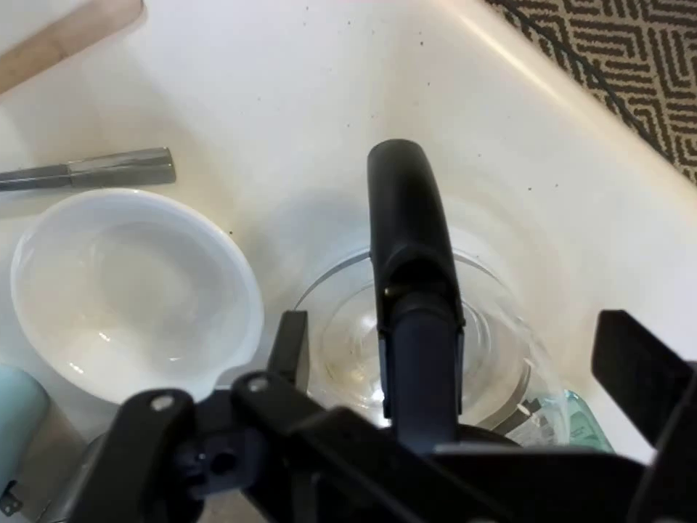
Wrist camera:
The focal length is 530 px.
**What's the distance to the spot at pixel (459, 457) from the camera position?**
around 3.7 in

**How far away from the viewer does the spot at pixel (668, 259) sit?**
around 12.3 in

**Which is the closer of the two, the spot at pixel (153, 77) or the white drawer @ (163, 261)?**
no white drawer in this image

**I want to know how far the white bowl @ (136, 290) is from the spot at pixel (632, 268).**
around 11.7 in

